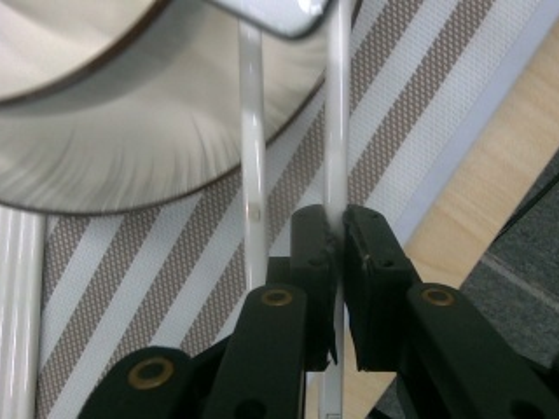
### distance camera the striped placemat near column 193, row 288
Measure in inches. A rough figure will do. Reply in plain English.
It's 6 in away.

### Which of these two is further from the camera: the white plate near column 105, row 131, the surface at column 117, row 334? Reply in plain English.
The surface at column 117, row 334 is the more distant one.

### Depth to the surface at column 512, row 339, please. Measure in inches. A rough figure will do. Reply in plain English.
Its depth is about 33 in.

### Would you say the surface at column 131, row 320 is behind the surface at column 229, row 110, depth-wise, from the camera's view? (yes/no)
yes

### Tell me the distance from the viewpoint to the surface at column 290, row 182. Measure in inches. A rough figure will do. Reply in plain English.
6 in or so.

